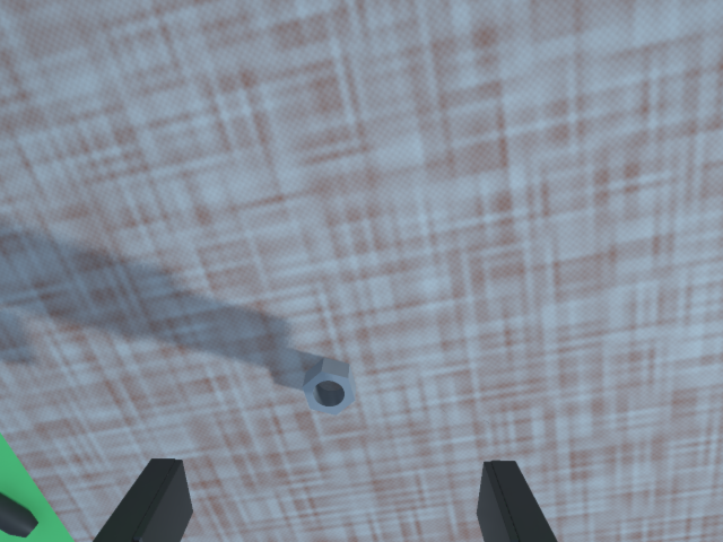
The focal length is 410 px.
the nut at [325, 396] or the spot at pixel [653, 129] farther away: the nut at [325, 396]
camera depth of the spot at pixel [398, 94]: 133 mm
closer to viewer the spot at pixel [357, 102] vs the spot at pixel [181, 311]: the spot at pixel [357, 102]
